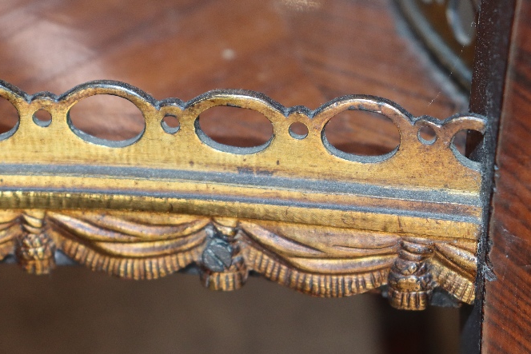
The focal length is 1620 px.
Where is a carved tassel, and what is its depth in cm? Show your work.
Position in the image: (411, 276)
Edge pixels: (406, 309), (417, 238)
Apparent size = √((417 − 406)² + (309 − 238)²) = 72 px
Physical size ≈ 1.6 cm
Distance = focal length × physical size / apparent size = 1620 × 1.6 / 72 = 36.0 cm
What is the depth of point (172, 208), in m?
0.364
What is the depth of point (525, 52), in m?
0.332
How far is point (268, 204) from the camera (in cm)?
35.9
